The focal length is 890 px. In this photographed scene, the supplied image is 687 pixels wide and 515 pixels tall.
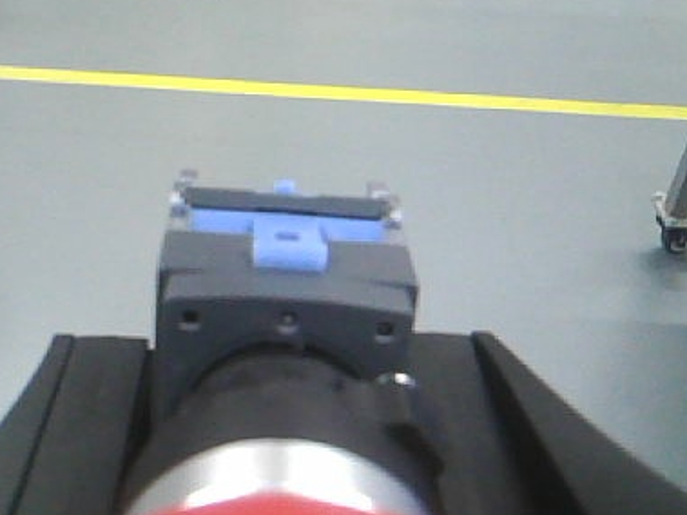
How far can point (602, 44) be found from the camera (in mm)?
2429

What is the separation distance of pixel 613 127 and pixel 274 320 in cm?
214.0

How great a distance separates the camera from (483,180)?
1.937 m

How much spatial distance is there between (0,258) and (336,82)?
92.8cm

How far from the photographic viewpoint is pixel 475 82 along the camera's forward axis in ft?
7.307

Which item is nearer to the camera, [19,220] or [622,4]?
[19,220]

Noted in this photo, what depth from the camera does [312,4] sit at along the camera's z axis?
2.470 meters

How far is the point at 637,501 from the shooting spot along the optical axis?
86 mm

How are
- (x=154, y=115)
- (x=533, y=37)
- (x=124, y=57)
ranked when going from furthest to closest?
(x=533, y=37), (x=124, y=57), (x=154, y=115)

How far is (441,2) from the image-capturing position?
2.539 meters

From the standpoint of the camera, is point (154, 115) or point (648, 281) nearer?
point (648, 281)

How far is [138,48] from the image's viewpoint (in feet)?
7.289

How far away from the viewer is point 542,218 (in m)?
1.858

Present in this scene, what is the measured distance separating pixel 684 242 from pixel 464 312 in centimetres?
46.7

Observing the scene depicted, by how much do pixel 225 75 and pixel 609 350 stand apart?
3.613ft

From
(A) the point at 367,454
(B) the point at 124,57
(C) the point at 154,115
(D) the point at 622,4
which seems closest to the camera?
(A) the point at 367,454

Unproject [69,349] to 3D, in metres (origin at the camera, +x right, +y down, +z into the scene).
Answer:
(-0.034, 0.011, 0.110)

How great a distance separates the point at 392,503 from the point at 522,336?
1565 mm

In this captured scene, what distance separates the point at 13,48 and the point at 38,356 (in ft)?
3.410

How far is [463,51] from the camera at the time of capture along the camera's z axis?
7.668 ft

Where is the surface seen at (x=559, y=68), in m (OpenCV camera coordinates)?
(0.549, -0.486, 2.312)

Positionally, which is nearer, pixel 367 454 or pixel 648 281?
pixel 367 454

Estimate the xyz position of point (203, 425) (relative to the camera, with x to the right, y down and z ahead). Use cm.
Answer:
(-1.4, 1.7, 9.1)
